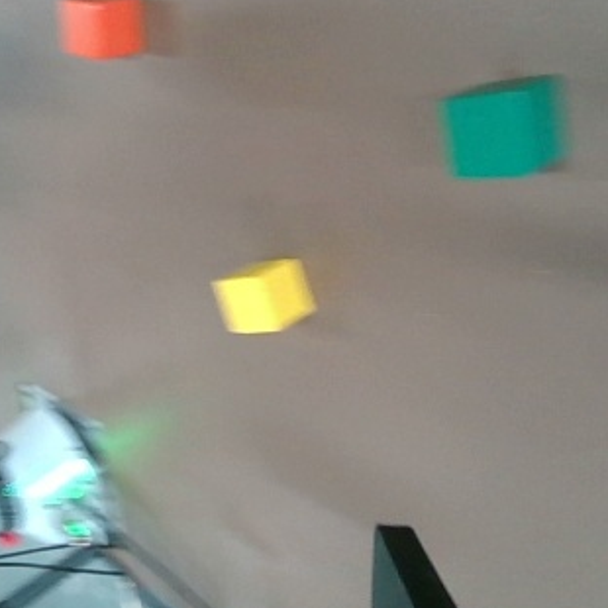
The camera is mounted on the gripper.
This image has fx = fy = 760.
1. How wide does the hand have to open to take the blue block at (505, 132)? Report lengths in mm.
70 millimeters
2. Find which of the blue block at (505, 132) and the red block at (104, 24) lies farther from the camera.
the red block
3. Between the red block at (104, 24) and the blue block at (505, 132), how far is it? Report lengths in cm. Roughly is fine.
38 centimeters
